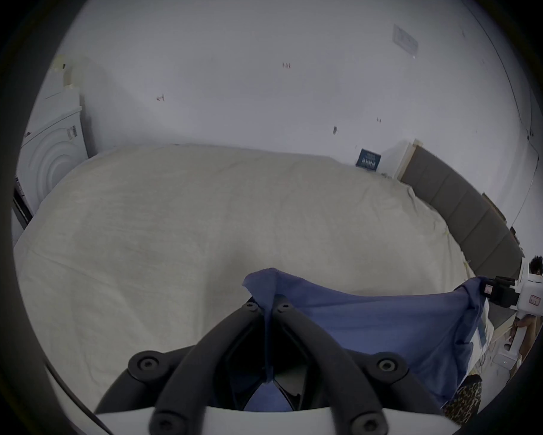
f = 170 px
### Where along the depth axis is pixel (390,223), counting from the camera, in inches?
Close to 20.3 inches.

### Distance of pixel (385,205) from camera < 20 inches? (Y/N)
N.

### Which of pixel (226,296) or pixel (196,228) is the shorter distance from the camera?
Pixel (226,296), by the look of it.

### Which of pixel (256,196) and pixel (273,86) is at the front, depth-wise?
pixel (256,196)

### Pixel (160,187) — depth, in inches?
It's 17.4 inches away.

